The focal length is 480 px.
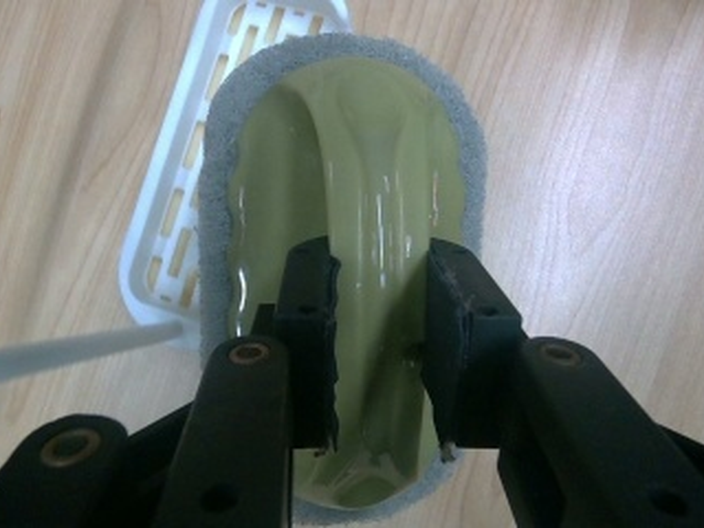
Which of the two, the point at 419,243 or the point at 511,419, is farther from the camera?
the point at 419,243

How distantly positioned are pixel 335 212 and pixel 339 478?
55mm

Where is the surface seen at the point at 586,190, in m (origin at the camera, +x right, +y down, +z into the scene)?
(0.102, -0.032, 0.211)

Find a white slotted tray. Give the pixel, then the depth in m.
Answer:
[168,207], 0.210 m

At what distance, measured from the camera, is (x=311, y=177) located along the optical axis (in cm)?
10.9

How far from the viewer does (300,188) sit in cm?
11.1

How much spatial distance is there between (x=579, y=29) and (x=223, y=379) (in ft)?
0.734

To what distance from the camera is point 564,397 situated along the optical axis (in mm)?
64

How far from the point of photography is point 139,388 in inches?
8.76

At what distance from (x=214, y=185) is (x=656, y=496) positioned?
0.112m

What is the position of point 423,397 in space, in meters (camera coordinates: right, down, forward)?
(0.015, 0.028, 0.100)

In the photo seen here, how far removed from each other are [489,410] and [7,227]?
24.5 cm

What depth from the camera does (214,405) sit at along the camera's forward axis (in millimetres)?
61

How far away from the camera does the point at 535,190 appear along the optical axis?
212 millimetres

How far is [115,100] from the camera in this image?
0.737 ft

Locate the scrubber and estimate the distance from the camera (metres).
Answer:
[350,166], 0.099 metres

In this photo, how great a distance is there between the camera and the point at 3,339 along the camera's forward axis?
8.95 inches

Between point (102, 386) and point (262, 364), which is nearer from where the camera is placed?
point (262, 364)

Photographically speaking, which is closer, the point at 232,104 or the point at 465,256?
the point at 465,256
